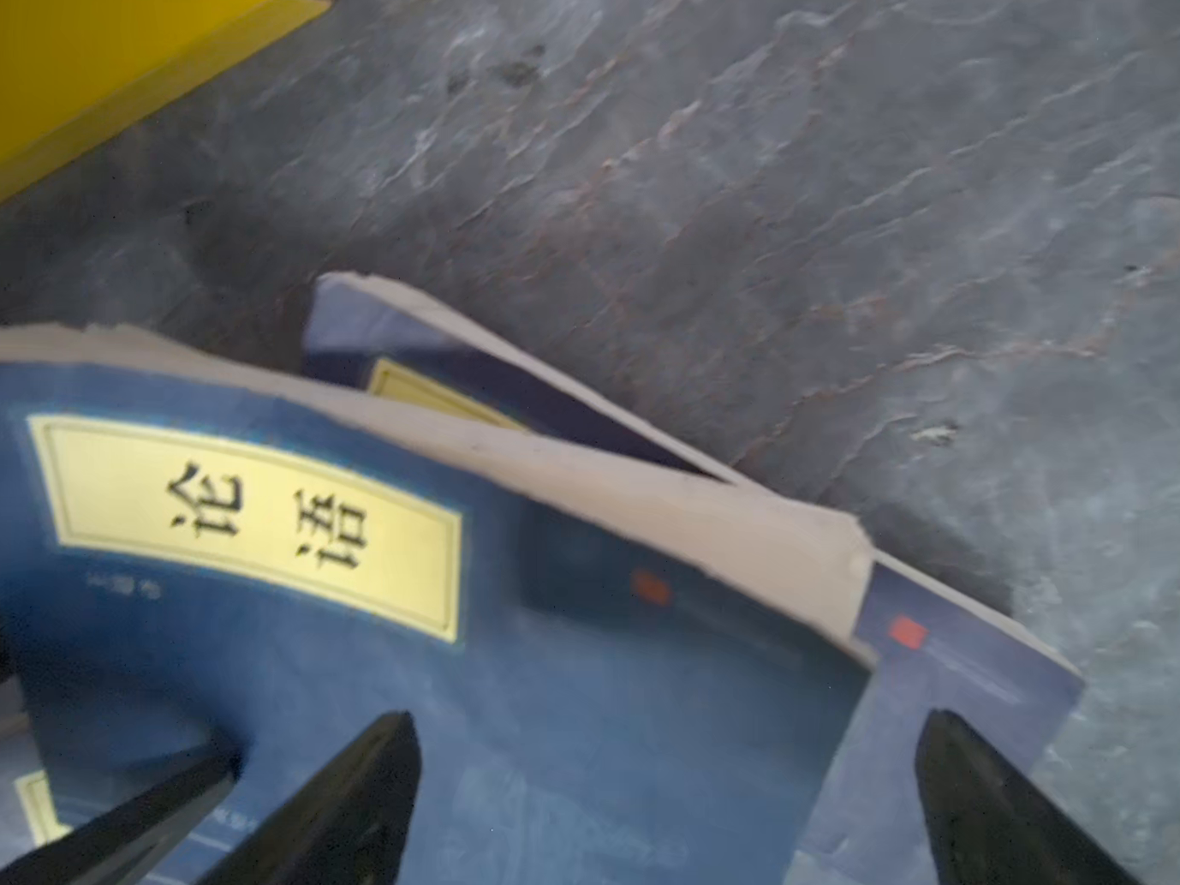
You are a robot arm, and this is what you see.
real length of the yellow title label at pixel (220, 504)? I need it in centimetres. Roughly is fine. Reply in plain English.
I'd put the yellow title label at pixel (220, 504) at 9 cm.
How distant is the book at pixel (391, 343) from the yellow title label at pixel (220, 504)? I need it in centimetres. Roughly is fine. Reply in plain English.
Approximately 5 cm.
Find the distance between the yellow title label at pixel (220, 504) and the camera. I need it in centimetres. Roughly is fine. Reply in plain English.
The yellow title label at pixel (220, 504) sits about 12 cm away.
